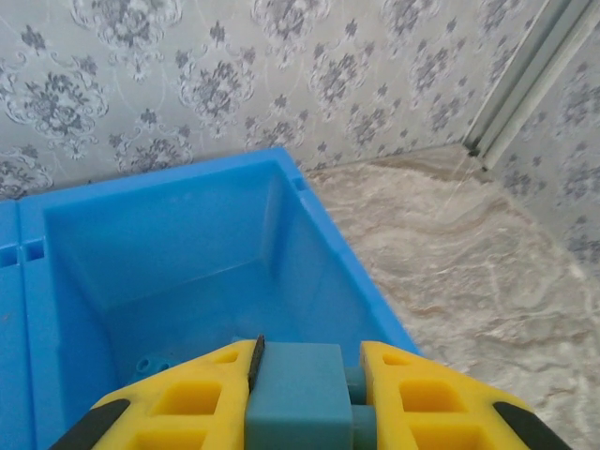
[request] Hey, which is nearer the camera, pixel column 377, row 402 or pixel column 465, row 150?
[reply] pixel column 377, row 402
[request] Pick the farther one: pixel column 174, row 42 or pixel column 577, row 192.
[reply] pixel column 577, row 192
[request] How far off is pixel column 525, row 294 from whoever took this picture in inches? Leave out the unit.
[reply] 13.5
[request] How far is pixel column 5, row 172 from where the picture was taken in inches? Leave out the unit.
[reply] 11.1
[request] From the camera's point of view, is pixel column 294, row 365 more than 6in away?
[reply] No
[request] For the log: distance between pixel column 525, row 294 and pixel column 294, row 365 in inches? Leave out the unit.
[reply] 13.4
[request] Estimate the real-world distance between pixel column 5, row 172 and pixel column 377, row 402. Measure in inches. Leave out the unit.
[reply] 13.2
[request] How distant is pixel column 577, row 192 from pixel column 174, row 42 in inches? Leave out the unit.
[reply] 18.3
